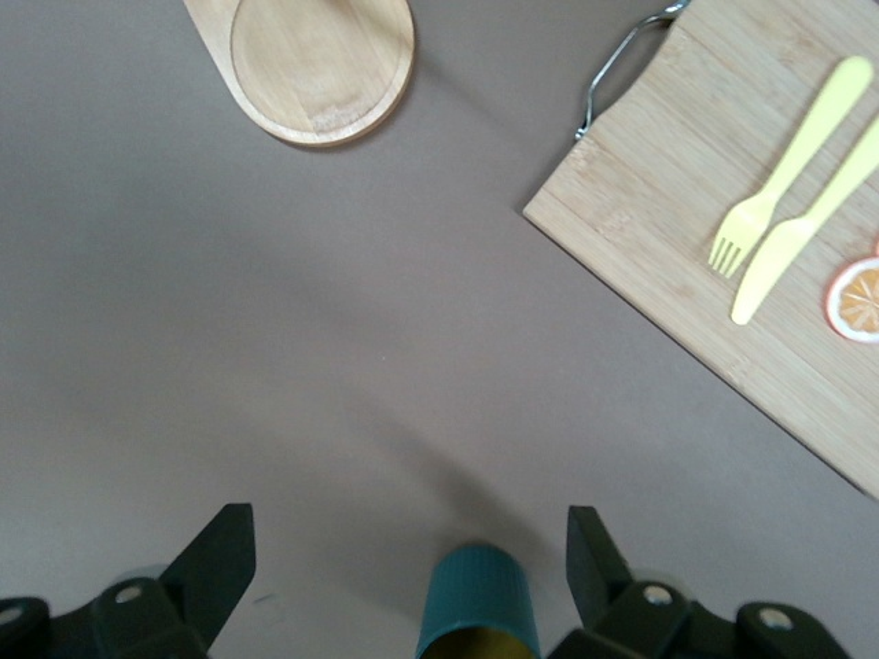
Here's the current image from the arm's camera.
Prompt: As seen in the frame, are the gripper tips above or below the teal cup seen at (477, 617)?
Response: In the frame, the gripper tips are above the teal cup seen at (477, 617).

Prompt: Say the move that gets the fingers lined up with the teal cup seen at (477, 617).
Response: It needs 30mm right and 120mm down.

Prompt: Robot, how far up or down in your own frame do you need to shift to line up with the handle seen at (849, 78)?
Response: Offset is 210mm up.

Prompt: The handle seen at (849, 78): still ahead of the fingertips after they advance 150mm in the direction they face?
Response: Yes

